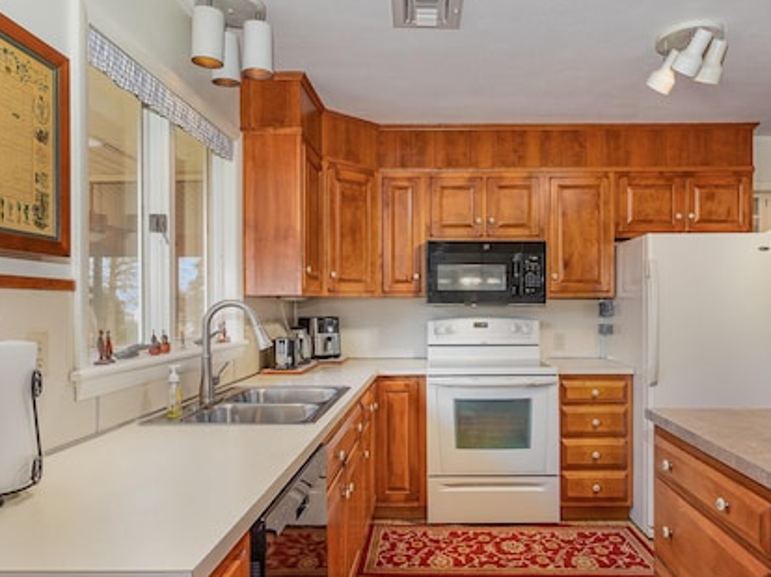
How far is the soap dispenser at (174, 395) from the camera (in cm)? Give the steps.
Edges: (173, 365), (173, 418)
Physical size ~ 17.9 cm
Apparent size = 418 - 365 = 53 px
Focal length ~ 560 px
Depth = focal length * physical size / apparent size = 560 * 17.9 / 53 = 189.1 cm
